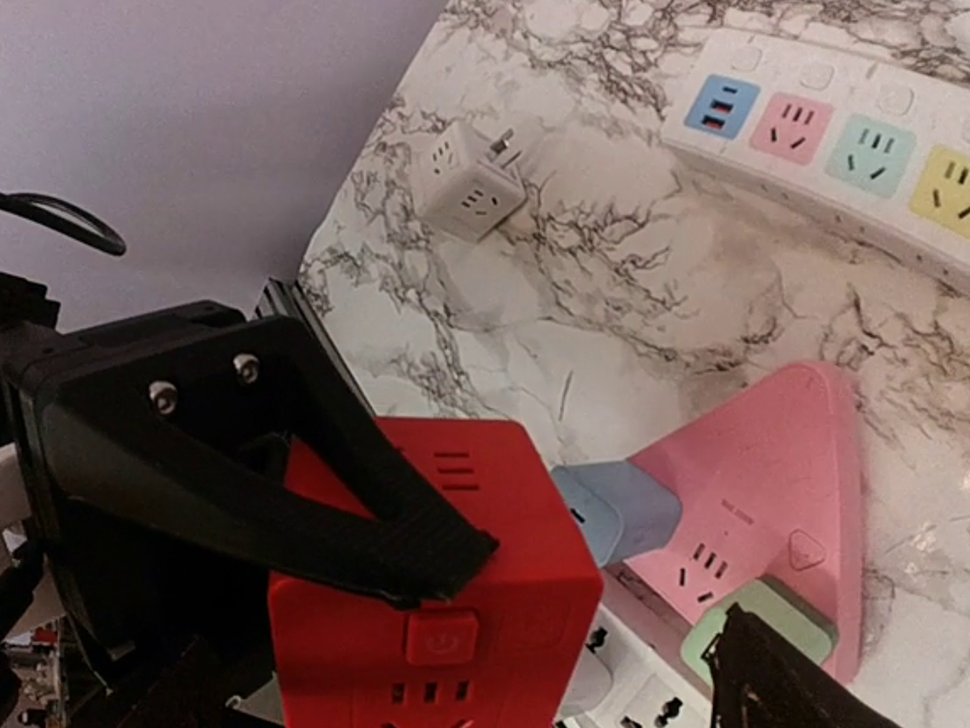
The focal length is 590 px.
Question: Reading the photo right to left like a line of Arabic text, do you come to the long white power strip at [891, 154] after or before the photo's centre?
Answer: Before

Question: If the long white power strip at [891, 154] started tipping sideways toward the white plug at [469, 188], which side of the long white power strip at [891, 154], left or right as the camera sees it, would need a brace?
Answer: Left

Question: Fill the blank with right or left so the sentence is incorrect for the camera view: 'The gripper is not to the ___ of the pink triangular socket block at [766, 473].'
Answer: Left

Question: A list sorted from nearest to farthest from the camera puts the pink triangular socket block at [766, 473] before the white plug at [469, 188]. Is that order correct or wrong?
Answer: Correct

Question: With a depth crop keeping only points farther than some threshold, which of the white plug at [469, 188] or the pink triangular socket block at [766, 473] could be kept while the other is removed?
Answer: The white plug

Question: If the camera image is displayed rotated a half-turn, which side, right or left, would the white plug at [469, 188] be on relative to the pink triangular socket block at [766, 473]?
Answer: Right

